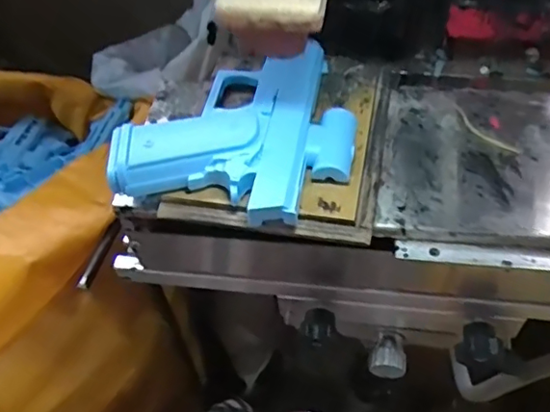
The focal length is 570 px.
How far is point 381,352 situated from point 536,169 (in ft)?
0.529

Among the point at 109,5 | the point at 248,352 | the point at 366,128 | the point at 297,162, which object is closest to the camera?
the point at 297,162

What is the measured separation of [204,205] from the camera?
1.001 feet

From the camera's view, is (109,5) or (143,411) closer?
(143,411)

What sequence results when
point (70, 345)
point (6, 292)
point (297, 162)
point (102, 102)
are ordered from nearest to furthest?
1. point (297, 162)
2. point (6, 292)
3. point (70, 345)
4. point (102, 102)

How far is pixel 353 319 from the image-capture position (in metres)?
0.395

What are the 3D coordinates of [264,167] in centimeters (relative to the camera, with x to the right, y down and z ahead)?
(-0.5, -1.9, 29.0)

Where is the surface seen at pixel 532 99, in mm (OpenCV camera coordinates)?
(158, -65, 347)

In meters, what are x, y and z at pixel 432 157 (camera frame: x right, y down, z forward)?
(0.091, -0.028, 0.325)

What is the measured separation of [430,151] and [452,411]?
0.693 m

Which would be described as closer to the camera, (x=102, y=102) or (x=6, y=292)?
(x=6, y=292)

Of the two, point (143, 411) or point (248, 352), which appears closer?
point (143, 411)

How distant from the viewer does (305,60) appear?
34.1 centimetres

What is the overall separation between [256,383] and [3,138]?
516 millimetres

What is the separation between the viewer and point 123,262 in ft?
1.214

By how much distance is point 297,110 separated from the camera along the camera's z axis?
0.313 meters

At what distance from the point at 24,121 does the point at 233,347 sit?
17.86 inches

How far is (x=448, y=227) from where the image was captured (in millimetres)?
297

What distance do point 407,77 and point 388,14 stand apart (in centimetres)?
7.0

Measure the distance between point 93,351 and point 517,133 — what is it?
17.71 inches

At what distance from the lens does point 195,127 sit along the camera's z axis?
31.5 centimetres

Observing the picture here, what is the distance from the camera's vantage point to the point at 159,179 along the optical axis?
0.300 m

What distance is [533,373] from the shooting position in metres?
0.436
